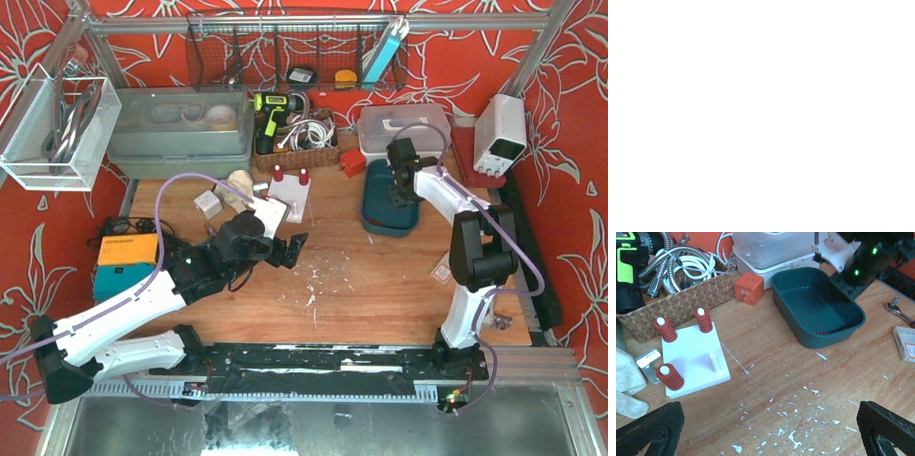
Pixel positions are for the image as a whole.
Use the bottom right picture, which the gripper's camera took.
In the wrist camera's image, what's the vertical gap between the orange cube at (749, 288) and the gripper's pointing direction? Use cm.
0.5 up
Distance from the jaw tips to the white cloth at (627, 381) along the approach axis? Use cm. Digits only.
19.8
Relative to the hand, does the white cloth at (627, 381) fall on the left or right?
left
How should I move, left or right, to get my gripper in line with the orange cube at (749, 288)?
left
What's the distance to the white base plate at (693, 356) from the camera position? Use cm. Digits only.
38.4
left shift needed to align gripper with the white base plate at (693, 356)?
Yes
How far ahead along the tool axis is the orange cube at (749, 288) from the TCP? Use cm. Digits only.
40.8
